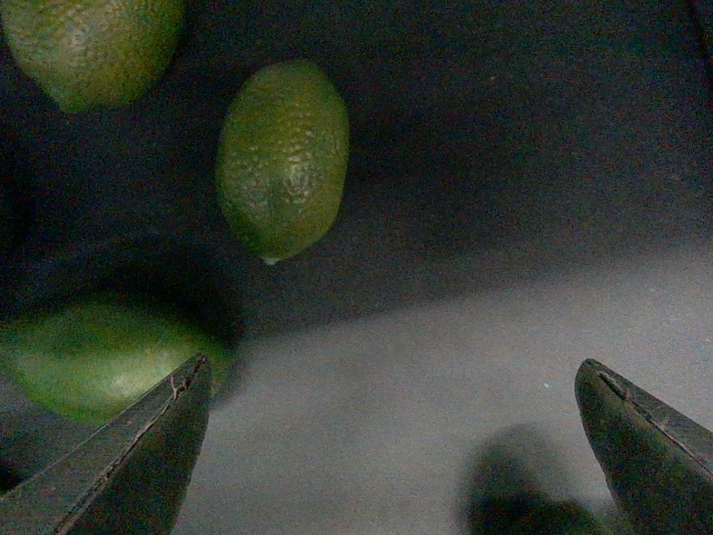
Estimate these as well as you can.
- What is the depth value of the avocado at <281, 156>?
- 158 mm, roughly.
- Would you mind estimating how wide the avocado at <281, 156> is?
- 49 mm
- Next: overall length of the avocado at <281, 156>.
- About 82 mm.
